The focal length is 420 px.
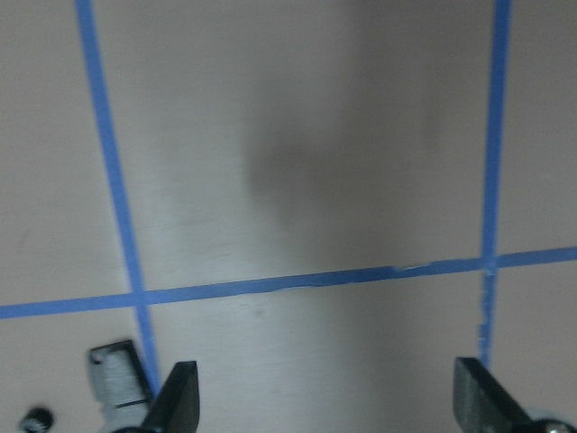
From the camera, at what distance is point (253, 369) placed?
33.0cm

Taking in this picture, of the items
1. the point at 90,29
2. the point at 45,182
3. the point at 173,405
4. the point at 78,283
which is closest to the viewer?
the point at 173,405

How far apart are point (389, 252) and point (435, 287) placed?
0.151 ft

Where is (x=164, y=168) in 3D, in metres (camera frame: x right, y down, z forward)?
(-0.087, -0.032, 0.278)

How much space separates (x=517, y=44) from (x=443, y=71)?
0.156ft

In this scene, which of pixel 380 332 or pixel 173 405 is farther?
pixel 380 332

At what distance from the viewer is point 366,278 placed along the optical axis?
1.006 feet

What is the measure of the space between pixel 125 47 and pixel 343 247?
0.190 metres

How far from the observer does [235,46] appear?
0.255 metres

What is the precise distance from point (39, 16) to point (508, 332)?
0.384 meters

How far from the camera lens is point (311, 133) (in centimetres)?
27.3

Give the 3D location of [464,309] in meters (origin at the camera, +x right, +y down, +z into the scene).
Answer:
(0.126, 0.069, 0.316)

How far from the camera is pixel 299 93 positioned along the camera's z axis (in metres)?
0.264

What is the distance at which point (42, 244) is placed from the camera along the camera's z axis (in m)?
0.293

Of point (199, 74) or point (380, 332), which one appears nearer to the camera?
point (199, 74)

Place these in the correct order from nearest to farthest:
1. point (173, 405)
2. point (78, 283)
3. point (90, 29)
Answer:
point (173, 405) → point (90, 29) → point (78, 283)

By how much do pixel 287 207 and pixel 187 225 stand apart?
70mm

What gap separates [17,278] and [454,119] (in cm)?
32.2

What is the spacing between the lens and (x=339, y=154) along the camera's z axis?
0.277m

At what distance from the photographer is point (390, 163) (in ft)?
0.918

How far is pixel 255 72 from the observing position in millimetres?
260

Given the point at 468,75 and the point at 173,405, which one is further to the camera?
the point at 468,75

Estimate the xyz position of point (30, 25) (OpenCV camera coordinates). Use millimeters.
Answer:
(-157, -114, 248)
